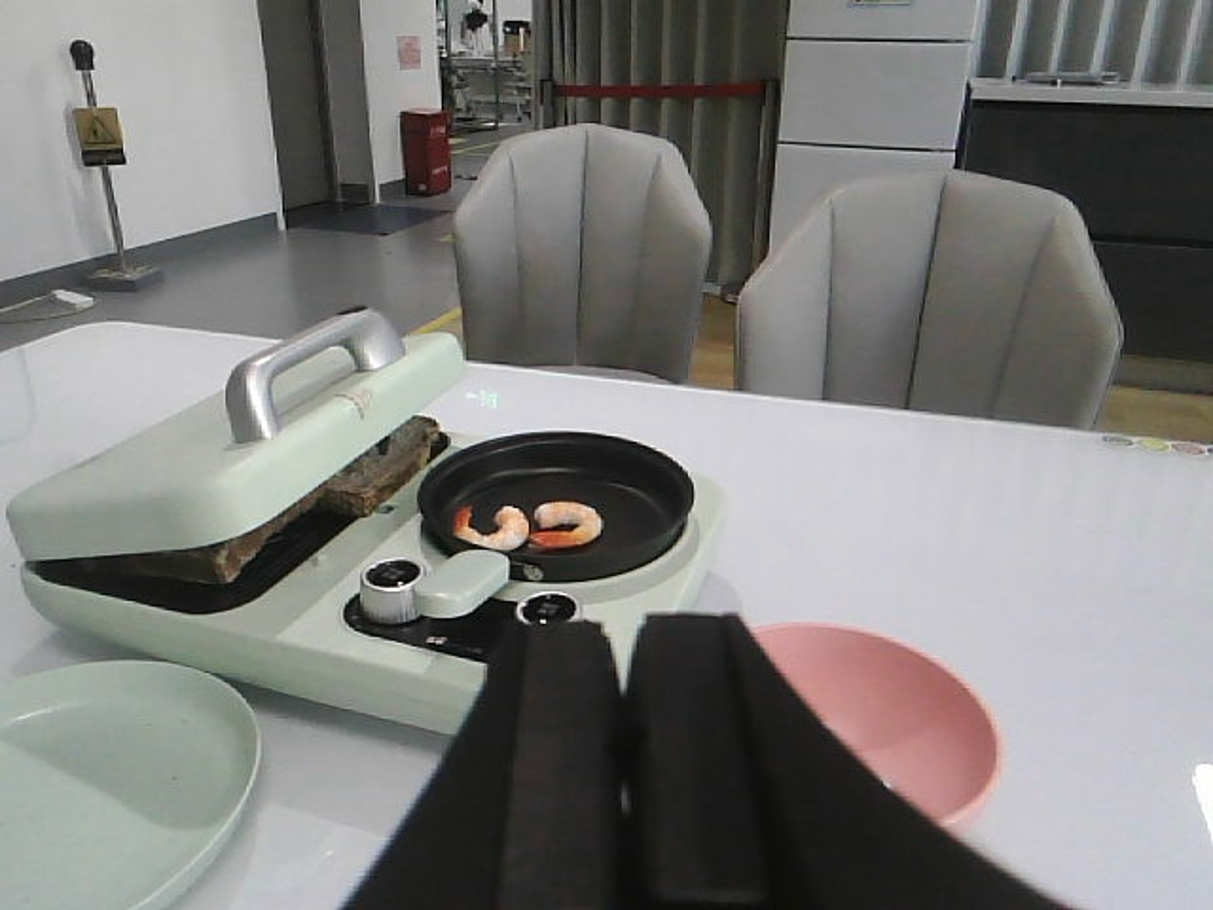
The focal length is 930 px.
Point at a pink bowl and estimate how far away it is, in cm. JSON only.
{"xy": [916, 725], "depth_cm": 42.8}
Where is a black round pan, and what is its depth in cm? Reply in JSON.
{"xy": [641, 493], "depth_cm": 59.6}
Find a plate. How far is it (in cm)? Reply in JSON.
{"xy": [127, 757], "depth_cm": 44.8}
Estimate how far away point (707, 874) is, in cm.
7.4
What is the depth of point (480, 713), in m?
0.091
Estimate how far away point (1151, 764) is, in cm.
46.2
